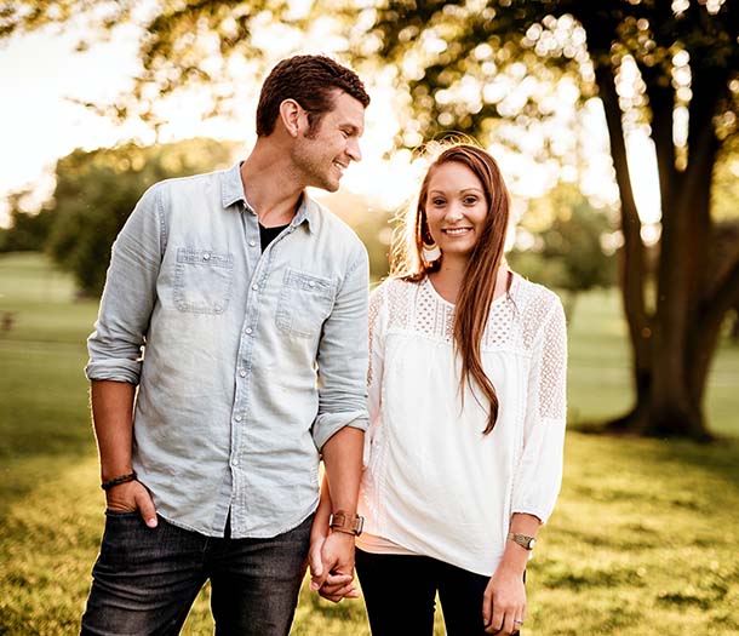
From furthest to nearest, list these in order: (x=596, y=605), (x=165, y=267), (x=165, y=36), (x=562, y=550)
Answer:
(x=165, y=36), (x=562, y=550), (x=596, y=605), (x=165, y=267)

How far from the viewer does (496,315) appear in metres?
2.76

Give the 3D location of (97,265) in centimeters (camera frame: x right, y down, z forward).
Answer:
(-1101, -211, 3525)

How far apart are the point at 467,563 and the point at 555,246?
51281 mm

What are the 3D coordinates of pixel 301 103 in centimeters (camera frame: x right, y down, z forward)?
(-20, -64, 259)

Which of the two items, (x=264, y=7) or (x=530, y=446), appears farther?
(x=264, y=7)

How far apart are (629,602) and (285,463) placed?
4082mm

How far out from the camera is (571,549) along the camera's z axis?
7082mm

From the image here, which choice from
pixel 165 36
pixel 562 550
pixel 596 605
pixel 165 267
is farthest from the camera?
pixel 165 36

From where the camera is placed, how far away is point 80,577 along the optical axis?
18.9 feet

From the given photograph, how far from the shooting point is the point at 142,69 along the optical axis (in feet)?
30.0

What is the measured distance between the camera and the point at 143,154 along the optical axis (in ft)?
32.7

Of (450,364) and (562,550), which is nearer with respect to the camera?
(450,364)

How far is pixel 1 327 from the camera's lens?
109 ft

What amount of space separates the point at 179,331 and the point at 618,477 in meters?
8.91

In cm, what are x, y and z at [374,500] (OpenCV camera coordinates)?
(2, 58, 277)

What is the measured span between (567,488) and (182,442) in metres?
7.99

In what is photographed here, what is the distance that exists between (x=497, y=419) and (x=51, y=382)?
706 inches

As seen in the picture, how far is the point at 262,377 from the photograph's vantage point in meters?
2.49

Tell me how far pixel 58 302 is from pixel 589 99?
40.0 metres

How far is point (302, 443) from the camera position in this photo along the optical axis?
2586 mm

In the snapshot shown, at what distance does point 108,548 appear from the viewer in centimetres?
245

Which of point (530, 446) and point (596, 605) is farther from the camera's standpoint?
point (596, 605)
